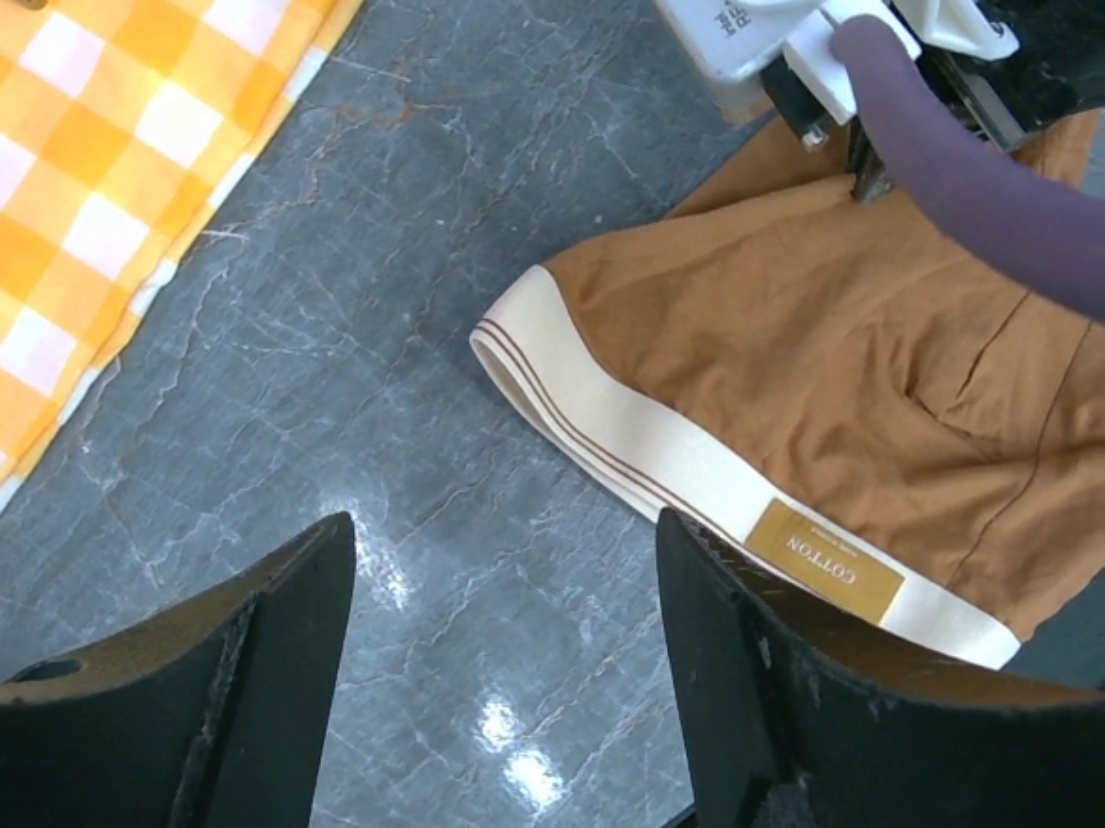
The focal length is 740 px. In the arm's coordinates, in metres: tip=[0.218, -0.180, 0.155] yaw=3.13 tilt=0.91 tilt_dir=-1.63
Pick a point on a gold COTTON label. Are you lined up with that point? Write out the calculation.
Gold COTTON label: pixel (823, 563)
Spot straight below the gripper: (486, 492)
Gap right in the picture ≈ 0.131 m
Gap up in the picture ≈ -0.027 m
Picture right, in the arm's axes = (cos(yaw), sin(yaw)) = (cos(3.13), sin(3.13)) = (-1.000, 0.012)
Picture up, in the arm's axes = (-sin(yaw), cos(yaw)) = (-0.012, -1.000)
Move = gap right × picture right + gap up × picture up = 0.131 × (-1.000, 0.012) + (-0.027) × (-0.012, -1.000) = (-0.131, 0.029) m
Target = tip + move = (0.218, -0.180) + (-0.131, 0.029) = (0.087, -0.151) m
Length of the move = √((-0.131)² + 0.029²) = 0.134 m
Lined up (within 0.02 m)? 0.134 ≥ 0.02, so no
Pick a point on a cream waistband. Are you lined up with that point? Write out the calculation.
Cream waistband: pixel (653, 453)
Spot straight below the gripper: (486, 492)
Gap right in the picture ≈ 0.064 m
Gap up in the picture ≈ 0.016 m
Picture right, in the arm's axes = (cos(yaw), sin(yaw)) = (cos(3.13), sin(3.13)) = (-1.000, 0.012)
Picture up, in the arm's axes = (-sin(yaw), cos(yaw)) = (-0.012, -1.000)
Move = gap right × picture right + gap up × picture up = 0.064 × (-1.000, 0.012) + 0.016 × (-0.012, -1.000) = (-0.064, -0.015) m
Target = tip + move = (0.218, -0.180) + (-0.064, -0.015) = (0.154, -0.195) m
Length of the move = √((-0.064)² + (-0.015)²) = 0.066 m
Lined up (within 0.02 m)? 0.066 ≥ 0.02, so no
